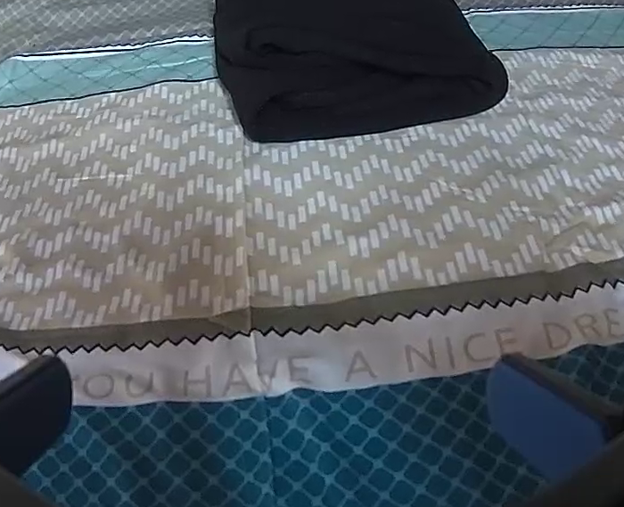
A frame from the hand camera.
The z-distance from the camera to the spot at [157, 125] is 51 centimeters.
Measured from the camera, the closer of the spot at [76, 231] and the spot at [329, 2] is the spot at [76, 231].
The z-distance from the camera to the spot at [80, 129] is 51 centimeters.
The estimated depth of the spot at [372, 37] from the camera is 48 centimeters.
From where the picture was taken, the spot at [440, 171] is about 45 centimeters away.
